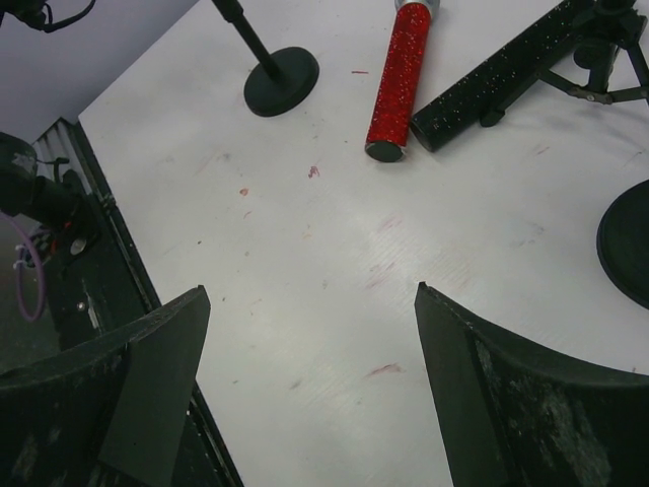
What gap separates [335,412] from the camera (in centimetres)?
32.8

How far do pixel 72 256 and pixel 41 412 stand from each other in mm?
594

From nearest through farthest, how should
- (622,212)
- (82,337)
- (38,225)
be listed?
(622,212) → (82,337) → (38,225)

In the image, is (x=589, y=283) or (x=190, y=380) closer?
(x=190, y=380)

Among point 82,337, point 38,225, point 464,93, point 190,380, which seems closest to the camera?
point 190,380

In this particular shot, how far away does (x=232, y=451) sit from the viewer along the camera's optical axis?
0.35 meters

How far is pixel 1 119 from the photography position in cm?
73.4

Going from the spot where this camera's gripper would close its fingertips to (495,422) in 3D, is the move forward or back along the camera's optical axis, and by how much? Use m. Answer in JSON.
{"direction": "back", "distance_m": 0.068}

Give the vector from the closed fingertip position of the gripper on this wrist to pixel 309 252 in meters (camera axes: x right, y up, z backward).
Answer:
(-0.012, 0.013, -0.256)

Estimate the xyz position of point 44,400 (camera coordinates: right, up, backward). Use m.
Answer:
(-0.045, -0.025, -0.063)

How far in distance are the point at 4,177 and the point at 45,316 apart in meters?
0.19

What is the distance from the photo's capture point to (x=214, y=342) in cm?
40.7

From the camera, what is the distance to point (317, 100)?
0.49 m

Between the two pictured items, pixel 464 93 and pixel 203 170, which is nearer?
pixel 464 93

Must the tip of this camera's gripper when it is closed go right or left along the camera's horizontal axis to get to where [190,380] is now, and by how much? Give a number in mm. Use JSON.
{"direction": "left", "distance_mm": 38}

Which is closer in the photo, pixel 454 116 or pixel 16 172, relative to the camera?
pixel 454 116

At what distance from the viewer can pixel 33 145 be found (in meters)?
0.78

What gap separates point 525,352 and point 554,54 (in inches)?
14.81

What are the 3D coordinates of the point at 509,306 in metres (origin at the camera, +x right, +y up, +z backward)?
(0.141, -0.047, -0.306)

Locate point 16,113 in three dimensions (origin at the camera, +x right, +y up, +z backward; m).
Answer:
(-0.585, 0.250, -0.742)

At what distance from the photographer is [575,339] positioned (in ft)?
0.92

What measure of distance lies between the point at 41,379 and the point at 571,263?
0.33m

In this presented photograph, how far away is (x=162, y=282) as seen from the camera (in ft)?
1.55

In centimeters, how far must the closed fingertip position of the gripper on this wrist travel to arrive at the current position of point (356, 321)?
21.2

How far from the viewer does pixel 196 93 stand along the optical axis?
2.029 ft

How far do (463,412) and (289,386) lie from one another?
10.89 inches

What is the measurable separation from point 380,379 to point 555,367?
26.4 centimetres
